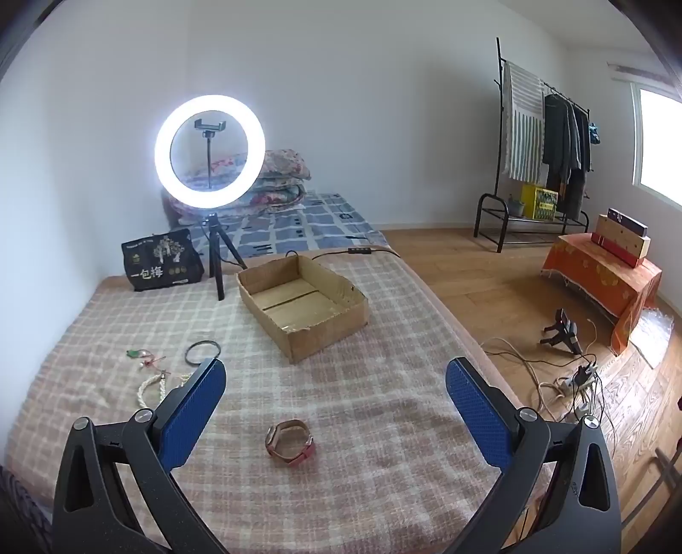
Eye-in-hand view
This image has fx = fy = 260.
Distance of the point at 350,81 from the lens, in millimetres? about 1377 millimetres
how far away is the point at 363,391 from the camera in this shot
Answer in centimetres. about 35.4 centimetres
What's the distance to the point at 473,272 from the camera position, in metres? about 1.378 metres
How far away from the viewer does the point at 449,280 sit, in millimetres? about 1296 millimetres
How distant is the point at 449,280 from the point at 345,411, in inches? about 45.2 inches
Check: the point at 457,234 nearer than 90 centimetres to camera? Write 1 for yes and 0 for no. 0
